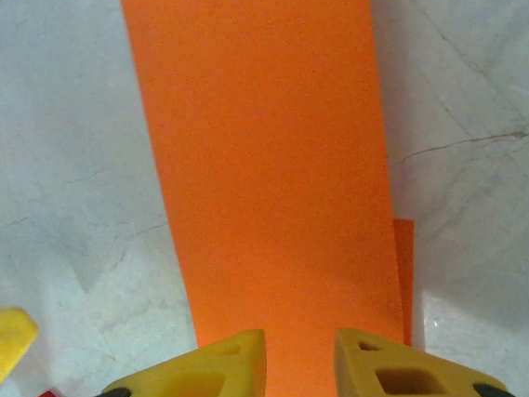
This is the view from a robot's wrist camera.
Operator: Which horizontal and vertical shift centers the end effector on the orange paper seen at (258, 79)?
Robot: 1.2 cm left, then 5.9 cm up
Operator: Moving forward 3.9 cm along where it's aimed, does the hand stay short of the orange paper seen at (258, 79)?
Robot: yes
